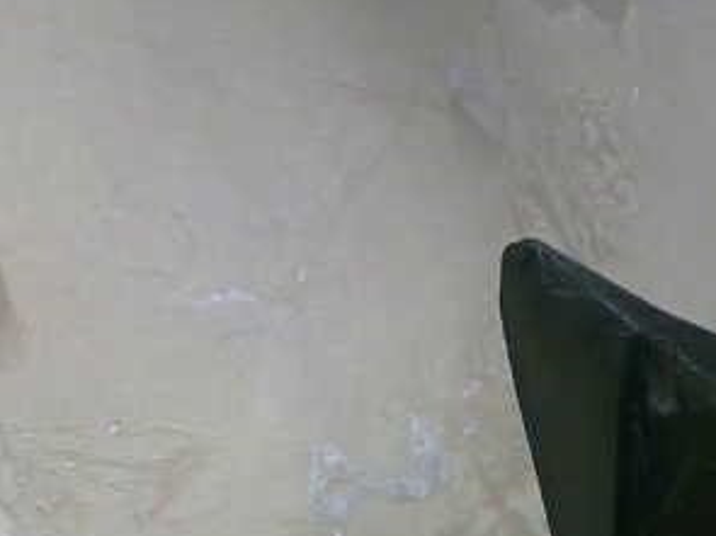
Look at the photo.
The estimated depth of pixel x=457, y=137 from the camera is 15.5 in.
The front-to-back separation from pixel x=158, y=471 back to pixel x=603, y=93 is 2.6 in.
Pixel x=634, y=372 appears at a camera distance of 4.1 in.
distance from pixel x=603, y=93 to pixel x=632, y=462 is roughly 13.2 in
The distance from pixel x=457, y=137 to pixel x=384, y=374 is 3.9 in.
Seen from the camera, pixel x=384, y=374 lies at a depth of 15.0 in.
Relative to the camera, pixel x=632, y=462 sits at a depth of 4.2 in.
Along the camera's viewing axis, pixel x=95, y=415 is 13.5 in out.
